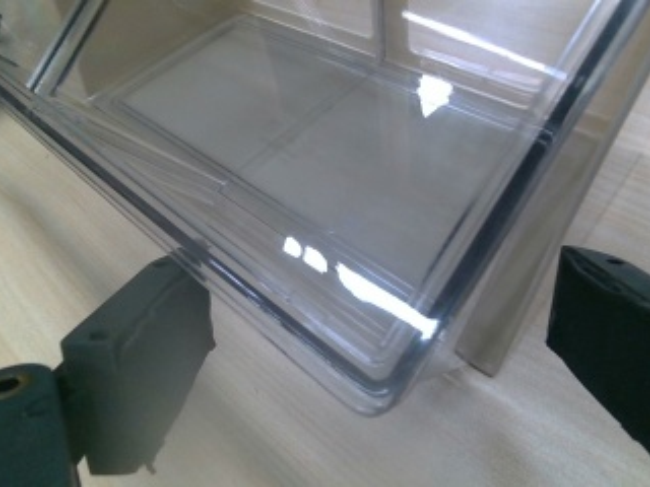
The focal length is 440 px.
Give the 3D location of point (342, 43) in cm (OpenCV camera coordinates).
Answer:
(1.1, -12.0, 26.4)

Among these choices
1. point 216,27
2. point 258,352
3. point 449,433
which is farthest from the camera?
point 216,27

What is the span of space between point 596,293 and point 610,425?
2.96 inches

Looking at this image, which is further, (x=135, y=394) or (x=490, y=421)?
(x=490, y=421)

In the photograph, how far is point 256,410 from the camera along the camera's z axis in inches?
5.76

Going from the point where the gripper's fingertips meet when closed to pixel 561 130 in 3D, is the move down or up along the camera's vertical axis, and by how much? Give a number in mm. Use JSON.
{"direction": "up", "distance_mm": 23}

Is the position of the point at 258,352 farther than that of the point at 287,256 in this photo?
No

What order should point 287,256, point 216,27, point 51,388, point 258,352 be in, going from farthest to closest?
point 216,27, point 287,256, point 258,352, point 51,388

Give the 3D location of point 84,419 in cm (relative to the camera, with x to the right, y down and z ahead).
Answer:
(-3.6, 2.6, 6.7)

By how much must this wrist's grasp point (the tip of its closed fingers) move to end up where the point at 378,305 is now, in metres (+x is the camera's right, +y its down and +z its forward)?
(0.006, 0.016, 0.049)

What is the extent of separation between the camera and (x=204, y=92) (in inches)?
10.09

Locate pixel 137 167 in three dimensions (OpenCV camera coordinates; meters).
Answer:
(-0.095, -0.039, 0.227)

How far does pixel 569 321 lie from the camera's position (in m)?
0.086

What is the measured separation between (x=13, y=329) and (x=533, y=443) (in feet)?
0.644

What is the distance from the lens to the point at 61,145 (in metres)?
0.114

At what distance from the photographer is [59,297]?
0.617 ft

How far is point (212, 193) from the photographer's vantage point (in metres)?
0.208

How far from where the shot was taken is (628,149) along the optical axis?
7.36 inches

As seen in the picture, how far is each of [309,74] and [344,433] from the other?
0.634ft

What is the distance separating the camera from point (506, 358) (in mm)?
142

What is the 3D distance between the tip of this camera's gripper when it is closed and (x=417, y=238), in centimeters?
6.8

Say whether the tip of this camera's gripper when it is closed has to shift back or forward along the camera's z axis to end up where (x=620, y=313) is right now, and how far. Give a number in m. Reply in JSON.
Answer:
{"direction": "back", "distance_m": 0.039}

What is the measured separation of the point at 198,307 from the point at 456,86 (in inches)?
7.50

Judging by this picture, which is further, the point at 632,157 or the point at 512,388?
the point at 632,157

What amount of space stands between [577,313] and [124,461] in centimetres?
8.4

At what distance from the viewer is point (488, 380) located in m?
0.140

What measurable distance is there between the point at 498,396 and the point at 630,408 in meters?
0.067
